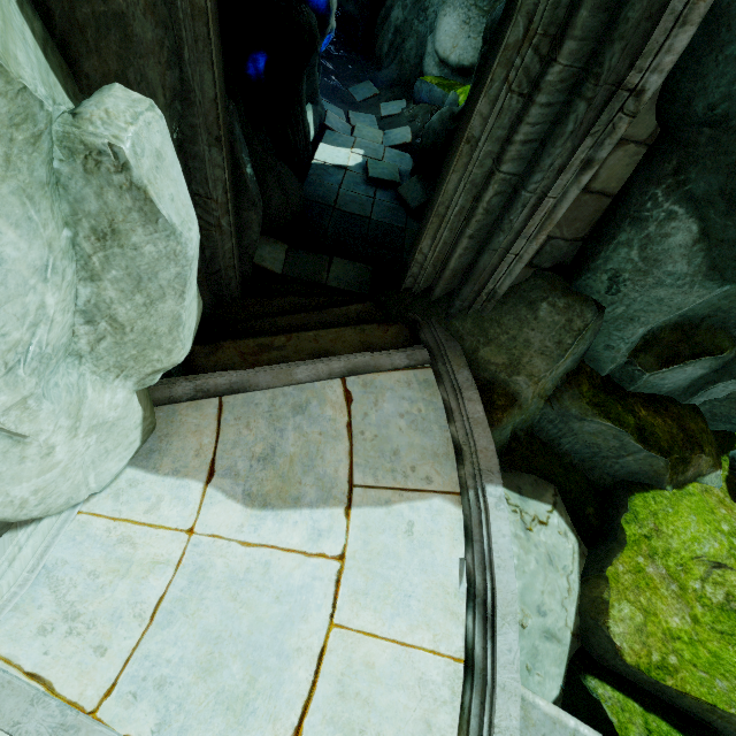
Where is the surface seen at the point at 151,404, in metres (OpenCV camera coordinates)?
(-2.14, 0.36, 3.64)

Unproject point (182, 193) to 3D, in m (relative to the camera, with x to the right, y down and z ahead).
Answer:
(-1.01, -0.95, 2.01)

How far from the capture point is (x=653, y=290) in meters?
3.73

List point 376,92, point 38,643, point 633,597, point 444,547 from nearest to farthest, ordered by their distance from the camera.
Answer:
point 38,643
point 444,547
point 633,597
point 376,92

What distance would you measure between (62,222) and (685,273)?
4.73 meters

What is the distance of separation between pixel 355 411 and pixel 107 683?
3.07m

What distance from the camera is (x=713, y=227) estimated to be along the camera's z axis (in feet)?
10.0

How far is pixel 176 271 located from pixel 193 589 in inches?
106

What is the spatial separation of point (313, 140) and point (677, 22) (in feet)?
27.2

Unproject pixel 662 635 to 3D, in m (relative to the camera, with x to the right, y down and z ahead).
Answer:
(3.45, 3.12, 4.30)

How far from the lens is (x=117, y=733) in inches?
104

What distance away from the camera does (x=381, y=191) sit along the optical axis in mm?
8656

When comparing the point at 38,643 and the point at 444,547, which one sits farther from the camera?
the point at 444,547

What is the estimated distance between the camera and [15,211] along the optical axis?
1.44 metres

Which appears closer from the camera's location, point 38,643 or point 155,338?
point 155,338

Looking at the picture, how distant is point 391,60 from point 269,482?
43.0 feet

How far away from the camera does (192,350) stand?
4.50m

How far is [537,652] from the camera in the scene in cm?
412

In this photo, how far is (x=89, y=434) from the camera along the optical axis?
2684mm

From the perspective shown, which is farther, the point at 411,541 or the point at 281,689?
the point at 411,541

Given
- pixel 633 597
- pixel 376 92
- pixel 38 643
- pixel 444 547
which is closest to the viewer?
pixel 38 643

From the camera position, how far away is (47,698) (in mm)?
2637

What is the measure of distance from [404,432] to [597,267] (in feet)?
8.99
